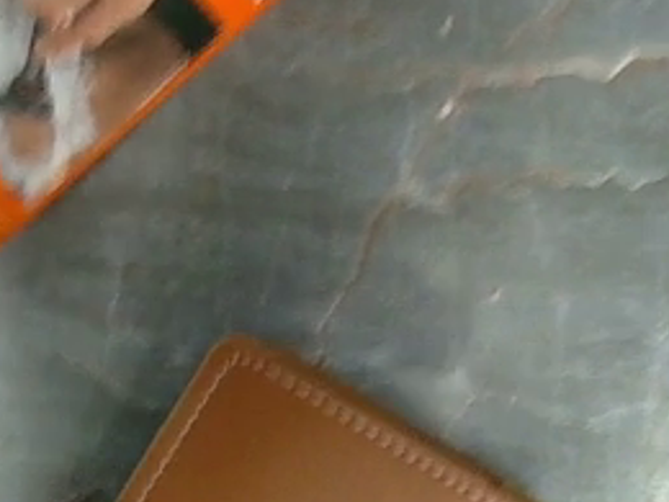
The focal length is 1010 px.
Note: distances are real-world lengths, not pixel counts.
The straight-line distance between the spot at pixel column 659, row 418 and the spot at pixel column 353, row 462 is 7.1 centimetres.
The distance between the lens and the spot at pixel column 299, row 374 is 18.2 centimetres.
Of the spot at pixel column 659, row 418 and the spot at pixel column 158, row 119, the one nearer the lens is the spot at pixel column 158, row 119.
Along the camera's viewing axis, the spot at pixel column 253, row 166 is 18.6 centimetres out.
